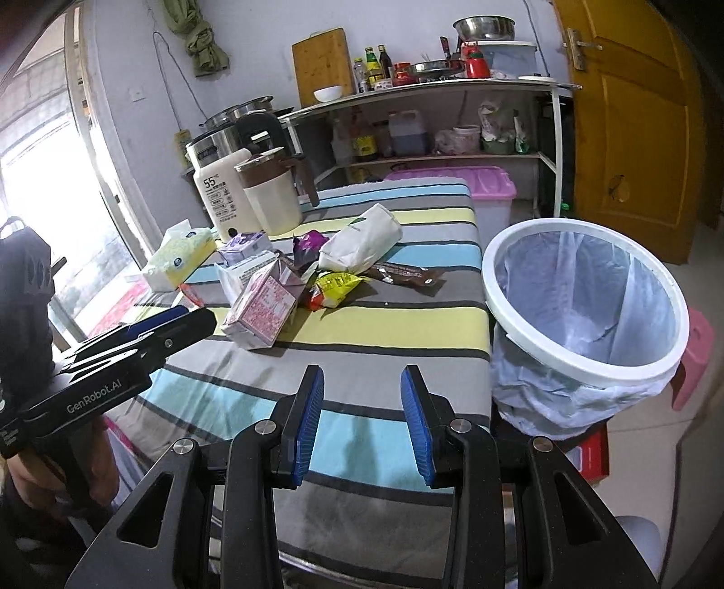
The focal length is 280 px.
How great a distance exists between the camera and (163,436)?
0.610 ft

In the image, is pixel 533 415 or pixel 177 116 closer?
pixel 533 415

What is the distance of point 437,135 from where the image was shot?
1.06 m

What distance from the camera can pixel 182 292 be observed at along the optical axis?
310 millimetres

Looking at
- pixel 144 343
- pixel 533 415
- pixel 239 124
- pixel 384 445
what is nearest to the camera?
pixel 144 343

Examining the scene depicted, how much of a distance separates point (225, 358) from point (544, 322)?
15.75 inches

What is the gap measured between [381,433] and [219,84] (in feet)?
6.74

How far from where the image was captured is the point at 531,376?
187 millimetres

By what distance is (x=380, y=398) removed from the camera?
0.593 ft

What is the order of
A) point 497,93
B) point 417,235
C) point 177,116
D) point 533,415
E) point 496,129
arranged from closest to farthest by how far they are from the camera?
point 533,415, point 417,235, point 497,93, point 496,129, point 177,116

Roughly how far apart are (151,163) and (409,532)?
5.449 feet

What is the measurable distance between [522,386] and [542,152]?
1.23 meters

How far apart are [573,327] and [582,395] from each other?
247mm

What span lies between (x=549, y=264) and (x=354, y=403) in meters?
0.31

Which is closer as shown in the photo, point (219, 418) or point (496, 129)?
point (219, 418)

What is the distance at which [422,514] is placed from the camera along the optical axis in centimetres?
11.6

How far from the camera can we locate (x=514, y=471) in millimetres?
62

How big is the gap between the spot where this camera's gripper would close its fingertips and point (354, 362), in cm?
8.1

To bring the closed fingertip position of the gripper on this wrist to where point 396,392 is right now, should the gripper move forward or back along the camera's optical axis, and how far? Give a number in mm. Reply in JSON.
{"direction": "forward", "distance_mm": 52}

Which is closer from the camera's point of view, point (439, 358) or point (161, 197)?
point (439, 358)

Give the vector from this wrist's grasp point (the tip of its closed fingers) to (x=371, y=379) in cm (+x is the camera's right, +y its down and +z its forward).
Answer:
(0.7, 1.7, 6.5)

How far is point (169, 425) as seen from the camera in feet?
0.64

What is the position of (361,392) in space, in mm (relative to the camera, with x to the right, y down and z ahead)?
(1, 61, 188)

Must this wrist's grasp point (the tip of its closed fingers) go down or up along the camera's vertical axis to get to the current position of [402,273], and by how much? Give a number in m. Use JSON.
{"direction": "up", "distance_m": 0.066}

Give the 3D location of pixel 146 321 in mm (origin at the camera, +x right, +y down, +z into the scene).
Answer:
(-162, 12, 166)

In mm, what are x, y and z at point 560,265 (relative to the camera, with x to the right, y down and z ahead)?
(269, -53, 301)

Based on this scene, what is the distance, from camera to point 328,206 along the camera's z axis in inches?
19.29
